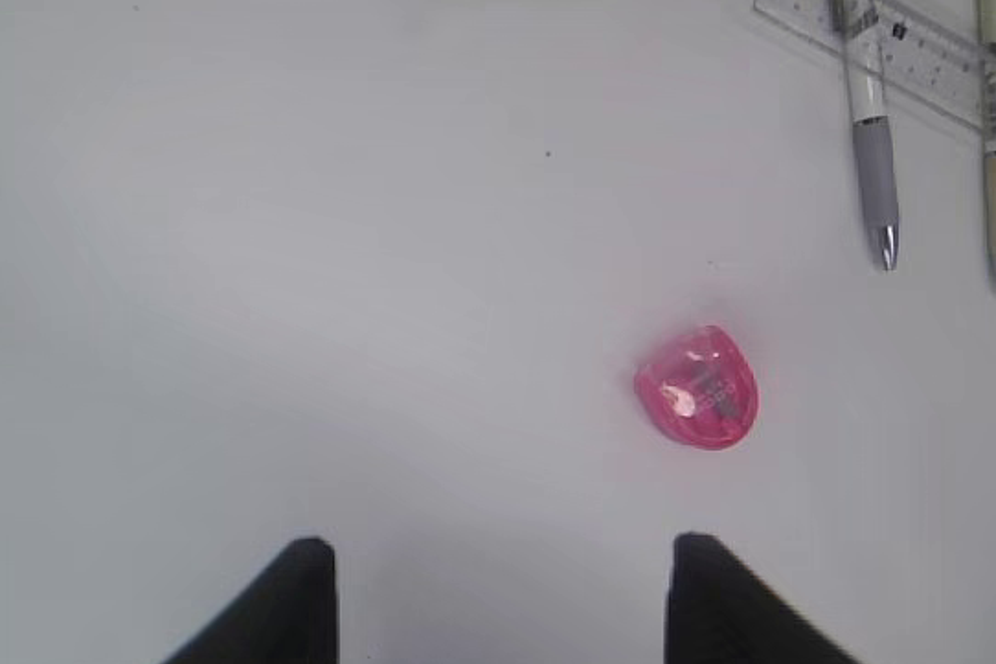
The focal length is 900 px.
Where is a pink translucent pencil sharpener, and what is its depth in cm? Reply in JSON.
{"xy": [695, 389], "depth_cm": 31.6}
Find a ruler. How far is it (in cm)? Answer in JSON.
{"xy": [939, 67], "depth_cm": 34.4}
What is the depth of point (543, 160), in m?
0.320
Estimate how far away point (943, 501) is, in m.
0.351
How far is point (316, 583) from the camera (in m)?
0.106
